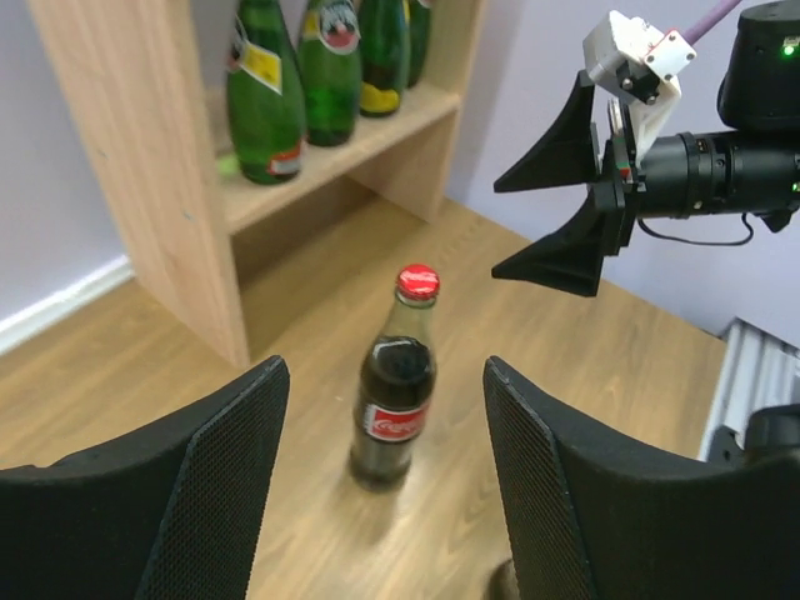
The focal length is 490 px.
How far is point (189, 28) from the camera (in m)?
0.296
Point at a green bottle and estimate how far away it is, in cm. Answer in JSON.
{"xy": [329, 56], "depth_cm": 44.3}
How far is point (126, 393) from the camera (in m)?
0.530
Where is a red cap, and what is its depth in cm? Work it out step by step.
Position in the image: (418, 280)
Endpoints: (396, 282), (439, 282)
Size in the image = 439 - 396 = 43 px
True size ≈ 2.6 cm
Distance from the camera = focal length × true size / size in the image = 490 × 2.6 / 43 = 29.6 cm
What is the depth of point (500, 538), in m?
0.481
